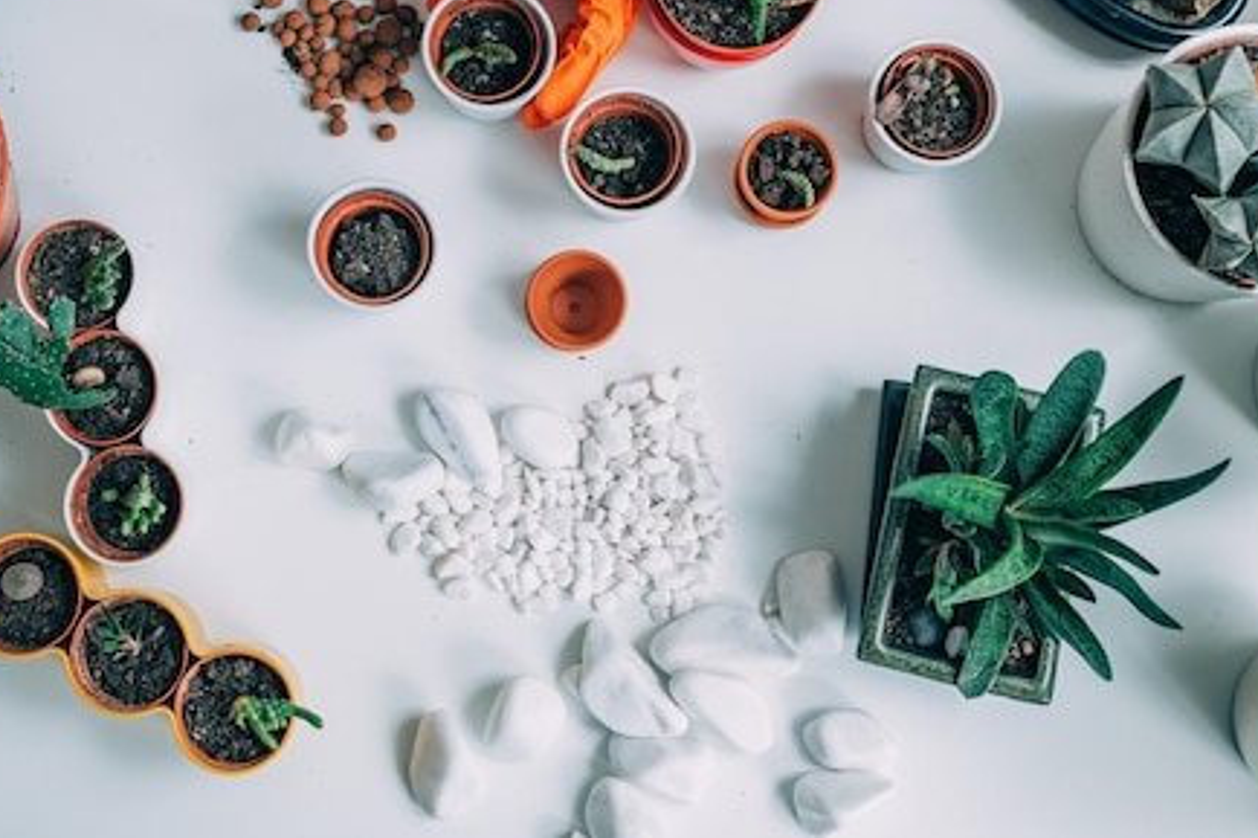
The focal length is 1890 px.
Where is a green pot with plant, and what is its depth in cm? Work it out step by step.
Position in the image: (1007, 526)
Endpoints: (923, 677), (1102, 358)
Span in pixels = √((1102 − 923)² + (677 − 358)²) = 366 px
Real span ≈ 15.8 cm
Depth = focal length × real span / span in pixels = 1890 × 15.8 / 366 = 81.6 cm
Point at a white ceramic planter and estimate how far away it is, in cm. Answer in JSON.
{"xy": [1126, 204], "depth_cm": 85.2}
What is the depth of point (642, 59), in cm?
91.9
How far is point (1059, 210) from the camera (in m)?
0.907
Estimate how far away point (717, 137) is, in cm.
91.0
